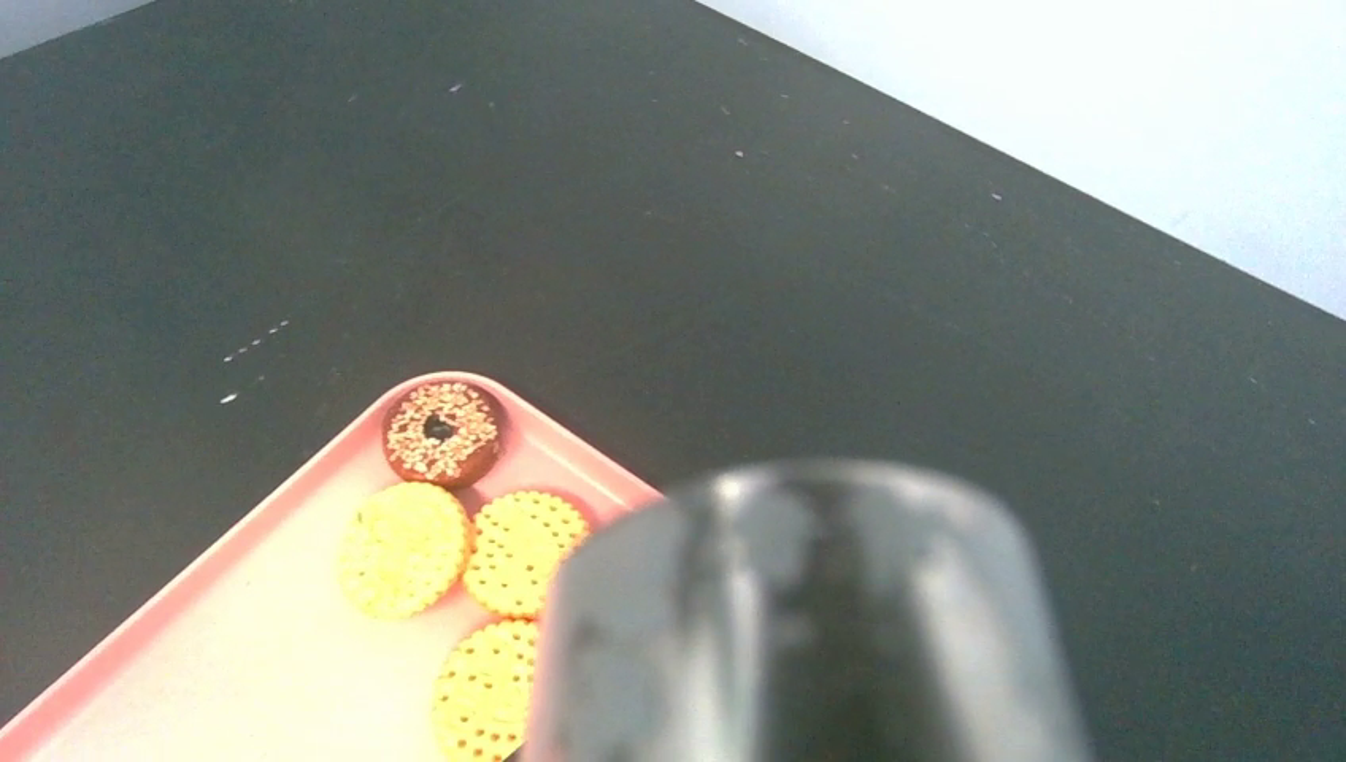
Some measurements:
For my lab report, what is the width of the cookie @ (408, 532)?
4.7 centimetres
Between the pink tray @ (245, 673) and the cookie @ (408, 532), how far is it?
6.6 centimetres
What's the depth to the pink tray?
22.2 centimetres
